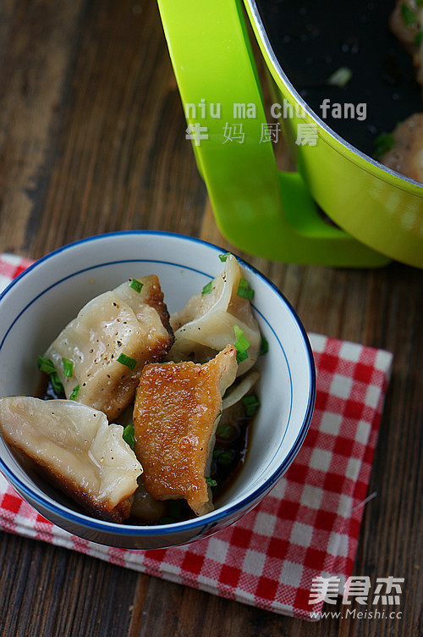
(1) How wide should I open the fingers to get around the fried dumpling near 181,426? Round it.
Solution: 0.03m
